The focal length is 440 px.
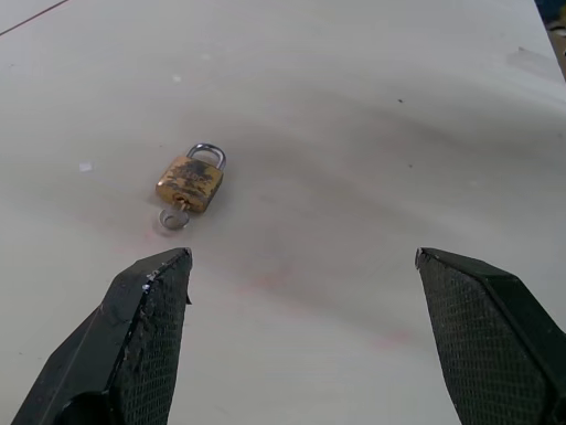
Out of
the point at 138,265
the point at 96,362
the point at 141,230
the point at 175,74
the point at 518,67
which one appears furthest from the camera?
the point at 518,67

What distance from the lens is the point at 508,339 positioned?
6.8cm

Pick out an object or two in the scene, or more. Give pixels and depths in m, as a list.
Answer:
- small key (173, 218): 0.178 m

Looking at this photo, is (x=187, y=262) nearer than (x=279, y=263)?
Yes

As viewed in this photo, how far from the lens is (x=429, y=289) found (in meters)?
0.097

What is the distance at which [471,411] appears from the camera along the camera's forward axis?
76 millimetres

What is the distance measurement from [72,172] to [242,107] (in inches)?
3.88

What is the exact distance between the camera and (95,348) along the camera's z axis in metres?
0.062

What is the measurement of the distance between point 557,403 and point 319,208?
0.145 m

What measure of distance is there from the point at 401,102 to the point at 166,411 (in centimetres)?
26.4

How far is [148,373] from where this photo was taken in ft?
0.225

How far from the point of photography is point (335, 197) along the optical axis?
208 millimetres

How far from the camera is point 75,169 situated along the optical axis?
18.3cm

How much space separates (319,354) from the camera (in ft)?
0.461

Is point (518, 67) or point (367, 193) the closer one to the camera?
point (367, 193)

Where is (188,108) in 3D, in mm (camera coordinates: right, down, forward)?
(-50, -54, 228)

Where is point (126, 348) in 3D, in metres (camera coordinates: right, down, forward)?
(-0.023, 0.020, 0.062)

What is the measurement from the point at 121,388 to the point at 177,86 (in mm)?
207
